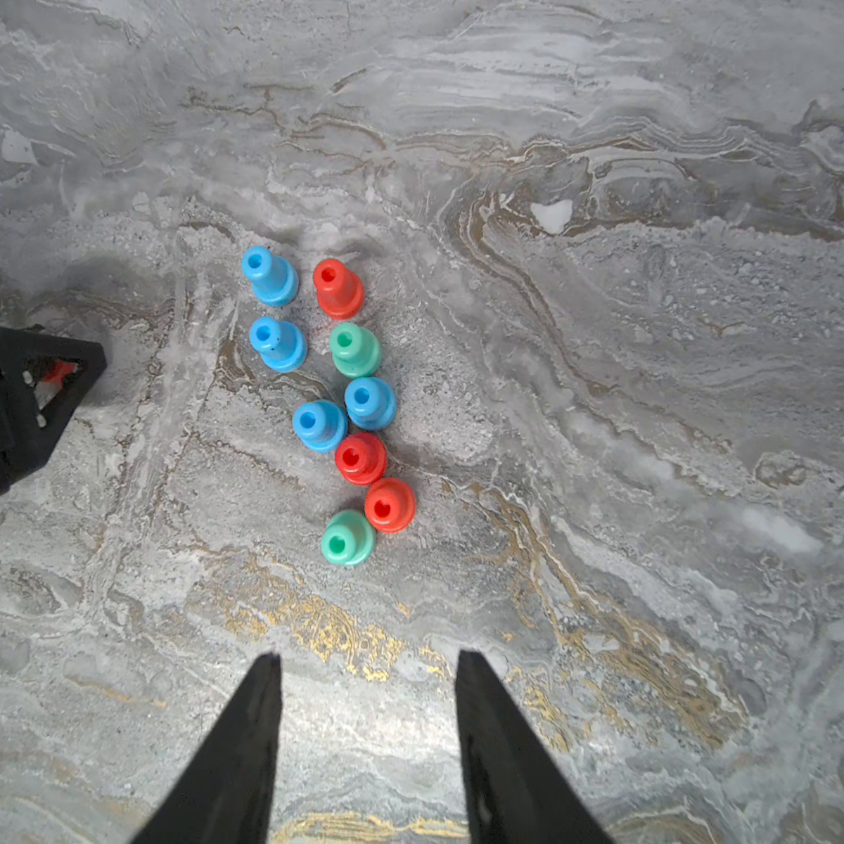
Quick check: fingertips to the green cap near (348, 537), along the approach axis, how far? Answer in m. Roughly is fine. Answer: 0.11 m
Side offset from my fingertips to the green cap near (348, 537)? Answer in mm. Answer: left by 13 mm
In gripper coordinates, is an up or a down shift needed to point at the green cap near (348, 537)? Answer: down
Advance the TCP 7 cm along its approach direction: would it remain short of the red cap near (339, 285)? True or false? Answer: true
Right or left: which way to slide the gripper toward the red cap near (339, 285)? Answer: left
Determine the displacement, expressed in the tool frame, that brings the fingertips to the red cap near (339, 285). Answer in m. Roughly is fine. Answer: left by 0.02 m / up by 0.03 m / forward by 0.18 m
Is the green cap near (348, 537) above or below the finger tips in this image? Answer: above
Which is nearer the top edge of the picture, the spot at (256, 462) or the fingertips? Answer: the spot at (256, 462)
